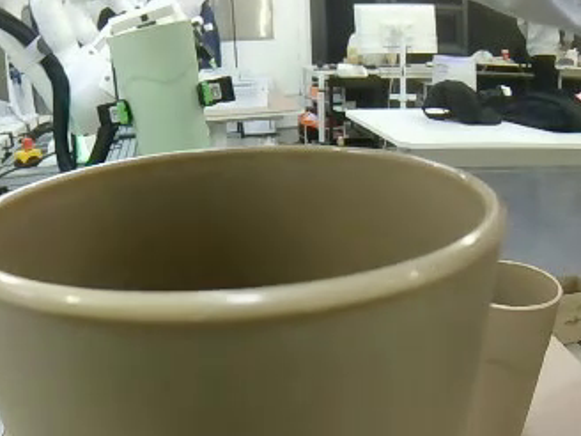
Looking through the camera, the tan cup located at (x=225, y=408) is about 6.6 cm away.
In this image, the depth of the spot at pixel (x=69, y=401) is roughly 6.7 cm.
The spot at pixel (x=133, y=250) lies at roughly 12.1 cm from the camera.
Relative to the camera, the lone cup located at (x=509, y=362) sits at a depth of 44.1 cm.
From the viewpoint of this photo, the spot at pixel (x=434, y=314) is 7.2 cm away.
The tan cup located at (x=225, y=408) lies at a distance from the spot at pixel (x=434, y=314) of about 2.6 cm.
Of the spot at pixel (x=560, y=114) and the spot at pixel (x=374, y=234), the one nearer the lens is the spot at pixel (x=374, y=234).
